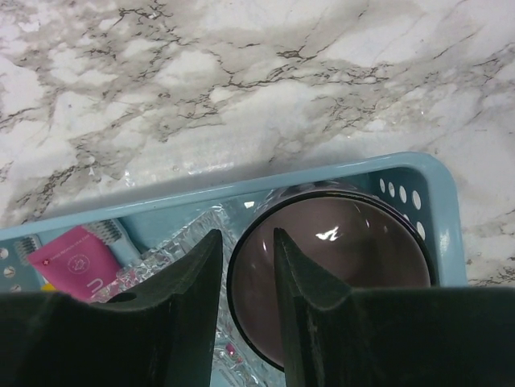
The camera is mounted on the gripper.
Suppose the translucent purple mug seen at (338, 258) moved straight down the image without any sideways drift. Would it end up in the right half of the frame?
yes
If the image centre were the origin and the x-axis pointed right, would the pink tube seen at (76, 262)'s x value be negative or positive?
negative
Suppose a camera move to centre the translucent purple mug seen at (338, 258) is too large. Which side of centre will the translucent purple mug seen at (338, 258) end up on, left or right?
left
